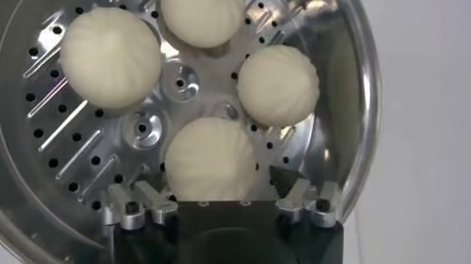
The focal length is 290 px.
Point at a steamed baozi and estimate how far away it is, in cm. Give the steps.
Position in the image: (112, 57)
Opposite edges: (81, 14), (140, 100)
Span in the image = sqrt((140 - 81)**2 + (100 - 14)**2) = 104 px
Physical span ~ 7.4 cm
Distance = focal length * physical span / span in the image = 290 * 7.4 / 104 = 20.6 cm
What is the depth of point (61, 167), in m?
0.22
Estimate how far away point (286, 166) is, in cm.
26.8
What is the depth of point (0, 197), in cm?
17.3
